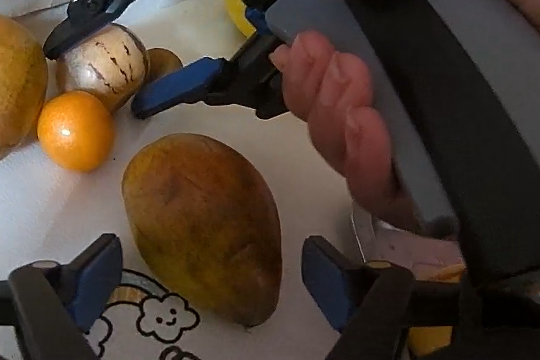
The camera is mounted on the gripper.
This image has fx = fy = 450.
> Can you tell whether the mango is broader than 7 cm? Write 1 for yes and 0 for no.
0
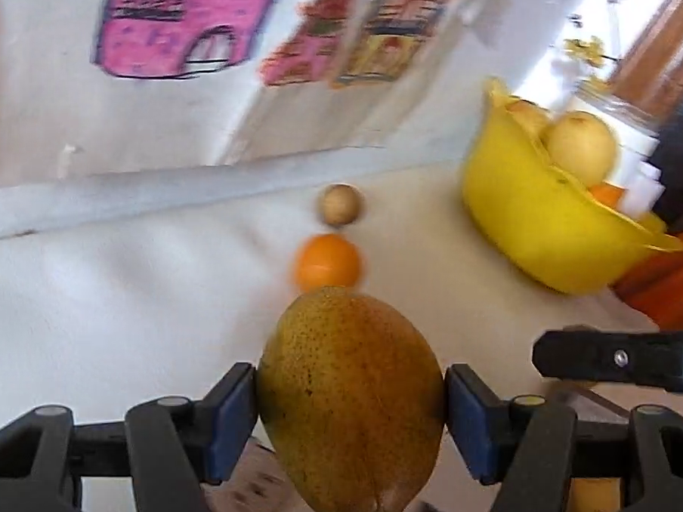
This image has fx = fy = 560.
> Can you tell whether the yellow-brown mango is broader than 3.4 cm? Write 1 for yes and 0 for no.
1
